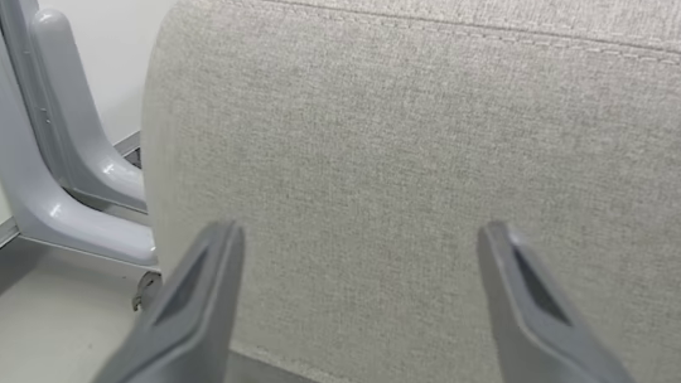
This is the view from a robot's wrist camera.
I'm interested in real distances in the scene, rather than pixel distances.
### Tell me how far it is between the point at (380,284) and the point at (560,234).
Straight line: 94 mm.

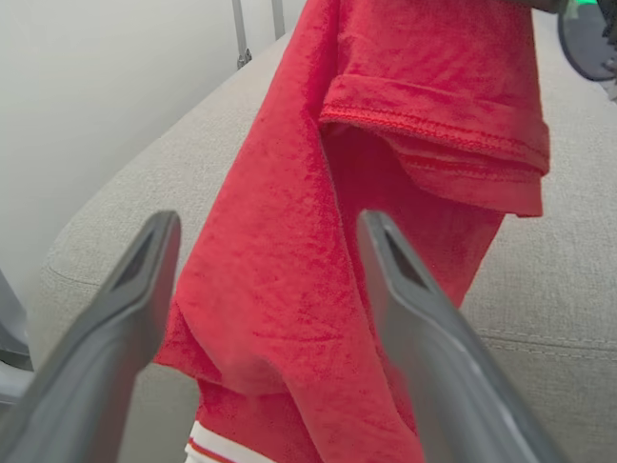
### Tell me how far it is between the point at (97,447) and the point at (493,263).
Straight line: 276 mm.

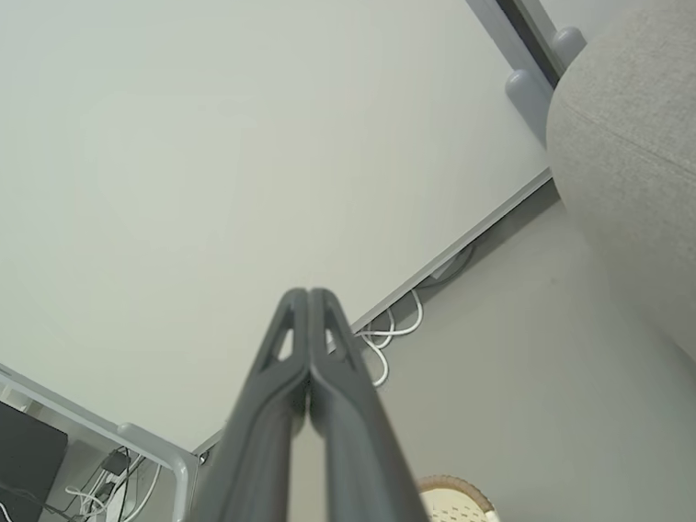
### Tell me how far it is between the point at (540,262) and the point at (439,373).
Straight line: 240 mm.

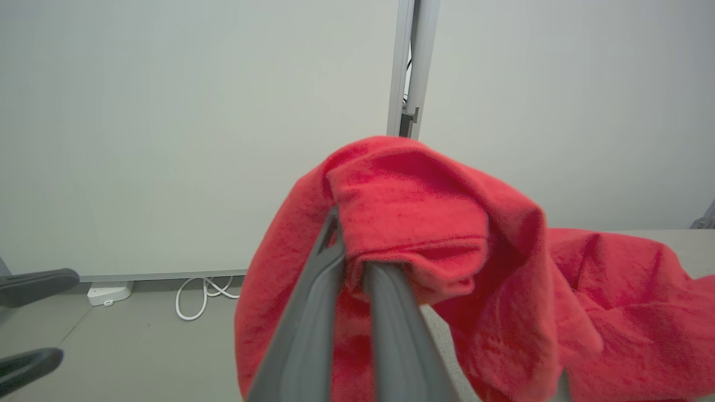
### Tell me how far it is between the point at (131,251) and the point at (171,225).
Straight line: 134 mm.

